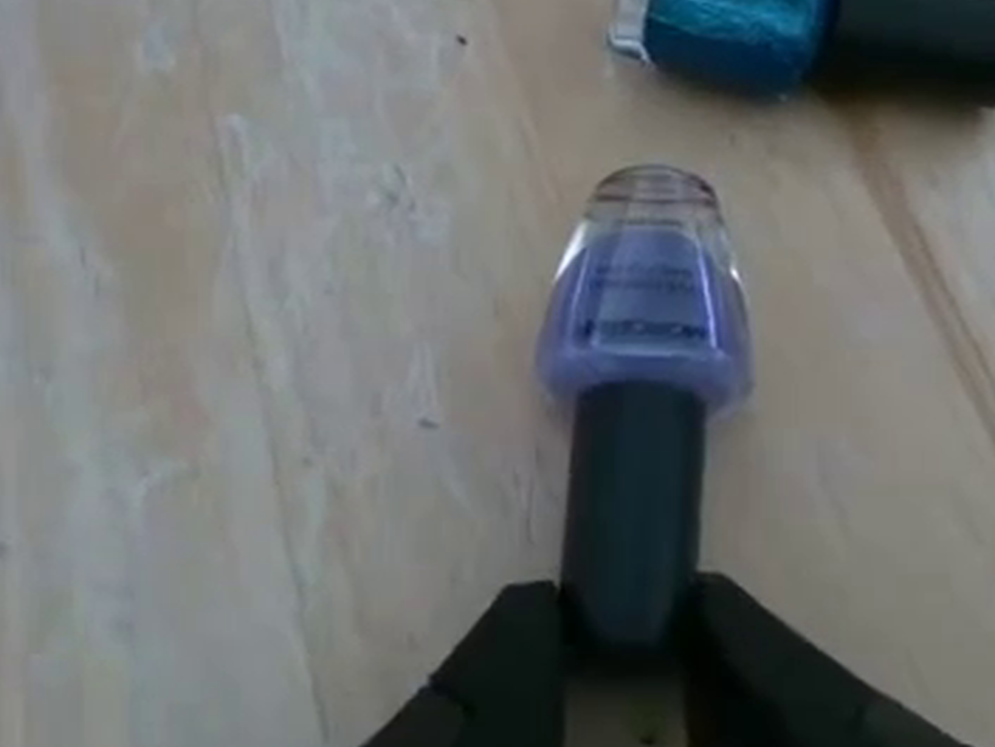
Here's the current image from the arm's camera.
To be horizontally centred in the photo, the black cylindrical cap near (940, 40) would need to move left.
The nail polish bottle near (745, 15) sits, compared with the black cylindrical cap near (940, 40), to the left in the photo.
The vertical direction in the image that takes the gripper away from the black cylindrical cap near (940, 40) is down.
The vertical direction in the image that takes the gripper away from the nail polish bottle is down.
